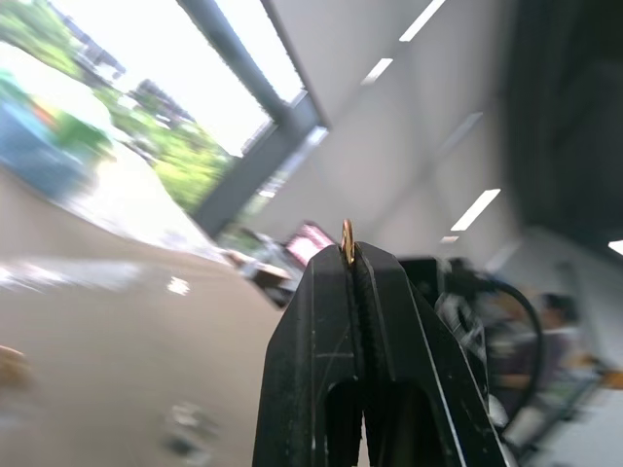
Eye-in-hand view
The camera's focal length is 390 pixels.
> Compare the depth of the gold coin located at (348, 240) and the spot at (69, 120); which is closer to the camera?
The gold coin located at (348, 240)
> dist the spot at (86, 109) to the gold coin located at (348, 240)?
Around 45.9cm
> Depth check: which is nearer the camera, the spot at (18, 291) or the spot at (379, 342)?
The spot at (379, 342)
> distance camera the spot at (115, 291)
Around 36.0cm
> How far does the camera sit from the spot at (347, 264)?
Around 8.4cm
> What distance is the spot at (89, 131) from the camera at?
Around 41.8cm
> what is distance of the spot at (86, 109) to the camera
Around 43.9cm
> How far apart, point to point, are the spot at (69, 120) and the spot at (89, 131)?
Around 2.4cm
